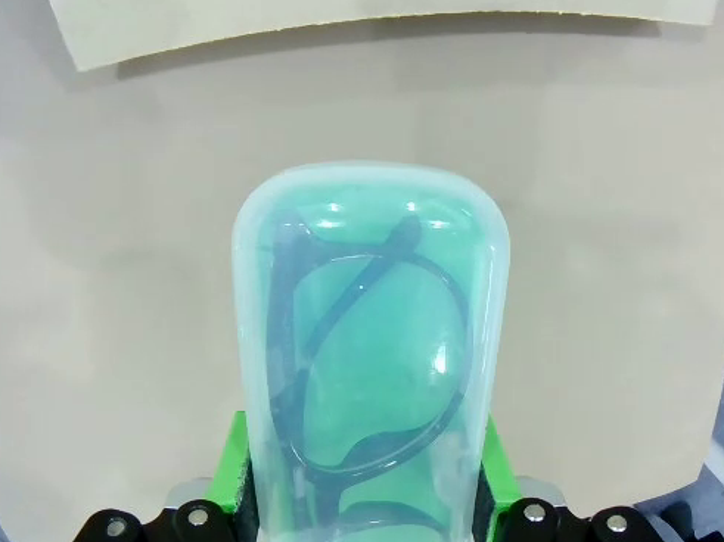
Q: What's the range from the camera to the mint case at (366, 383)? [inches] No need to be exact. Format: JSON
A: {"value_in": 5}
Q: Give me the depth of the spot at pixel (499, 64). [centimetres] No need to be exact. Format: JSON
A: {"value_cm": 26}
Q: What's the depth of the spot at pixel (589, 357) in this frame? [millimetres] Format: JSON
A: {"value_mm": 318}
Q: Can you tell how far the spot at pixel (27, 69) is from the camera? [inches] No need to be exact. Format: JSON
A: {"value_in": 10}
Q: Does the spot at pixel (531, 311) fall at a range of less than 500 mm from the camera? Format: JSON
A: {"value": true}
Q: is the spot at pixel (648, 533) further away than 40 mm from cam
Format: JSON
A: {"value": true}
